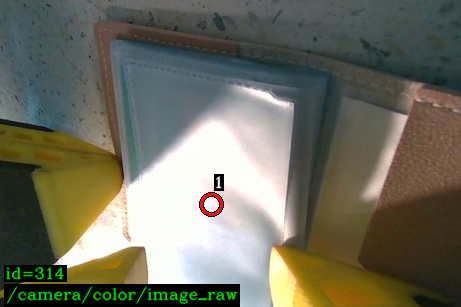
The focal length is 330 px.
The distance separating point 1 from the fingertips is 1.8 centimetres.
